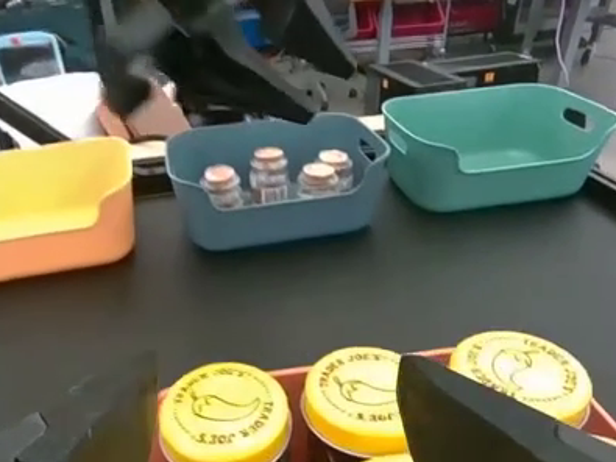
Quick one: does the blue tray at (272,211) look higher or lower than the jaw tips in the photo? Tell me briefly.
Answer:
The blue tray at (272,211) is higher in the photo.
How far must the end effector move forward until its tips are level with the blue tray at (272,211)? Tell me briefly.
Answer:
Still 14.0 inches.
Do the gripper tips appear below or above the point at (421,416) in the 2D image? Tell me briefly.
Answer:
The gripper tips appear above the point at (421,416) in the 2D image.
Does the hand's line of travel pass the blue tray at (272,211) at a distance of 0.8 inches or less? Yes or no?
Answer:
no
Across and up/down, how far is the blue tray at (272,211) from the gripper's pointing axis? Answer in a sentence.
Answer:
Go 0.9 inches right and 1.7 inches down.
